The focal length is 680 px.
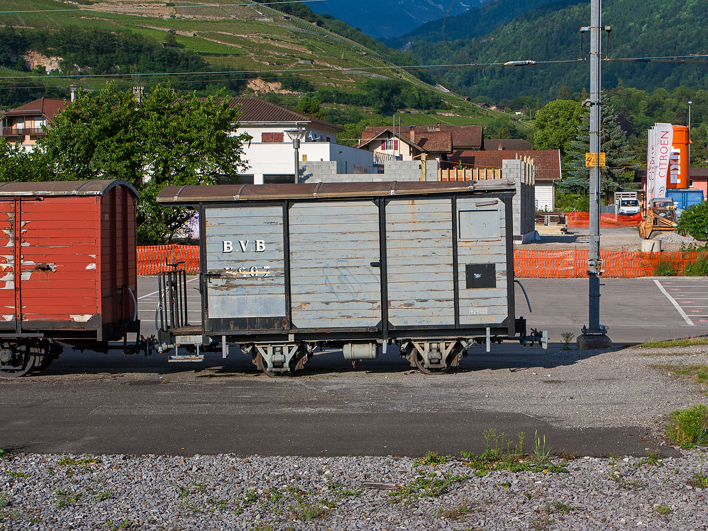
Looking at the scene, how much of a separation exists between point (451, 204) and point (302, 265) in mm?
2816

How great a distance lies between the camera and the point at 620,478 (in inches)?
274

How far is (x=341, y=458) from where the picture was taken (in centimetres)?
785

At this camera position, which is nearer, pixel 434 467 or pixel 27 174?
pixel 434 467

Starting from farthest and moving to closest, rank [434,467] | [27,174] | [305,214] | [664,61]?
[27,174] > [664,61] > [305,214] > [434,467]

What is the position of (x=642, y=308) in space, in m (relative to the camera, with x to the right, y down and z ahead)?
(9.19, 1.37, 21.81)

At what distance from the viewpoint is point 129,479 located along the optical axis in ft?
23.8

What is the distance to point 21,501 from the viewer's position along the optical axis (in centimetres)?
666

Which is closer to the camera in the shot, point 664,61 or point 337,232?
point 337,232

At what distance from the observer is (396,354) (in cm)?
1479

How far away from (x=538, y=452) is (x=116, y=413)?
6004 millimetres

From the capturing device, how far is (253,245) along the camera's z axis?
12.1m

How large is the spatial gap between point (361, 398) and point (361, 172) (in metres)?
48.2

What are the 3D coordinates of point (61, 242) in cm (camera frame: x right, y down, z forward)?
(-526, -41, 1224)

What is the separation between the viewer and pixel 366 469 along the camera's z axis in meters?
7.44

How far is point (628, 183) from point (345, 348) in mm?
75135

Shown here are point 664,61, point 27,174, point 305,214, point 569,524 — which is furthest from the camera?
point 27,174

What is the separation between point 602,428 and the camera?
8718 millimetres

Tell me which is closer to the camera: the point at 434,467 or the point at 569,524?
the point at 569,524

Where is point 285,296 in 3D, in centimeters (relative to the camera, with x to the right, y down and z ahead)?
(-122, 55, 1209)

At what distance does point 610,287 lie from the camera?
86.3 ft

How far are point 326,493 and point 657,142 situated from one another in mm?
51851

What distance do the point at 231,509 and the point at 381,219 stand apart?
21.4ft
